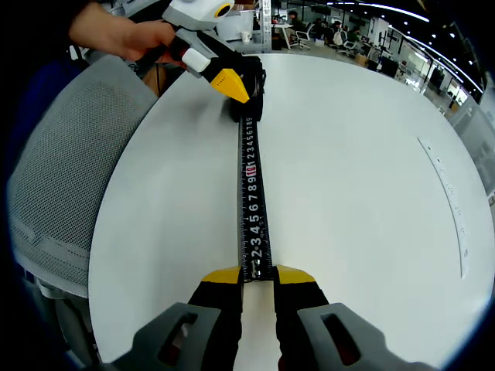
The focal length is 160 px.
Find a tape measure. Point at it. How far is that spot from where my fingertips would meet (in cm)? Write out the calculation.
Where the fingertips would meet: pixel (258, 264), depth: about 12.5 cm
Tape measure: pixel (257, 264), depth: about 11.5 cm
Ahead = object depth - fingertip depth = 11.5 - 12.5 = -1.0 cm
Right of the fingertips: about -0.1 cm
Down from the fingertips: about -0.5 cm
Straight-line distance = sqrt(ahead^2 + right^2 + down^2) = sqrt((-1.0)^2 + (-0.1)^2 + (-0.5)^2) = 1.1 cm
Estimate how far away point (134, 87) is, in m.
0.244
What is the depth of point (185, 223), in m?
0.151
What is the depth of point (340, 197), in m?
0.155
